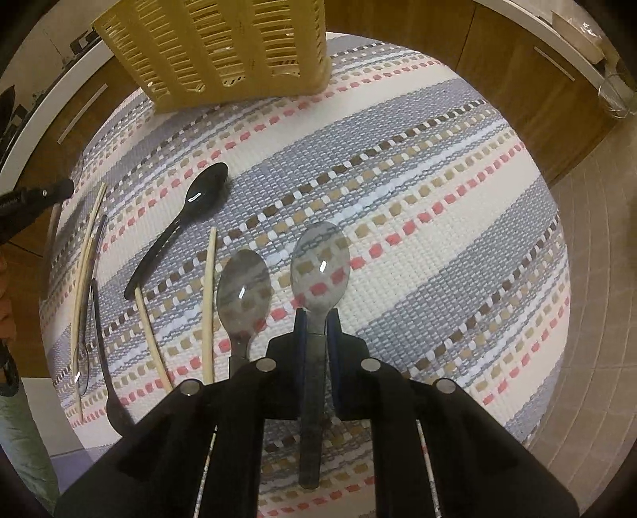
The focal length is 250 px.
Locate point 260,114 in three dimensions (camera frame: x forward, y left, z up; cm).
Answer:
(17.1, 4.6, 11.7)

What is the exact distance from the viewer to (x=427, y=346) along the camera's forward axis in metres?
0.123

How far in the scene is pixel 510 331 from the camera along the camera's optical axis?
118 millimetres

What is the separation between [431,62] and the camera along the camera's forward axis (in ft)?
0.580

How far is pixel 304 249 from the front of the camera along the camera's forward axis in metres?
0.142

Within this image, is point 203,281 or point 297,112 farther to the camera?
point 297,112

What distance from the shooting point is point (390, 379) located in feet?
0.235

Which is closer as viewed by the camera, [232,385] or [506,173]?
[232,385]

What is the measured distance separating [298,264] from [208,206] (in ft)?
0.250

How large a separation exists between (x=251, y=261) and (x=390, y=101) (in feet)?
0.547

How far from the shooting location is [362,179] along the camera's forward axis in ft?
0.489

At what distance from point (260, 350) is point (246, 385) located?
66 millimetres

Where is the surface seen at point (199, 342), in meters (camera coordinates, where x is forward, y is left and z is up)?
(0.135, 0.074, -0.052)

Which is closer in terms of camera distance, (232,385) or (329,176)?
(232,385)

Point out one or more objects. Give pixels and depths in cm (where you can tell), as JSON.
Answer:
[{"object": "black spoon", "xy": [186, 219], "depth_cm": 15.3}, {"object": "pale chopstick", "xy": [209, 299], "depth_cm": 13.7}, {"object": "yellow slotted basket", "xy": [223, 43]}, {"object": "striped woven mat", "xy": [438, 167], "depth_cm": 14.8}, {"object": "clear plastic spoon", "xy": [320, 267]}]

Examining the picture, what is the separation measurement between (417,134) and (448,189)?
0.050m

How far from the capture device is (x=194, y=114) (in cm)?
18.2

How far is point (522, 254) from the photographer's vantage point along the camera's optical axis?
12.9 centimetres
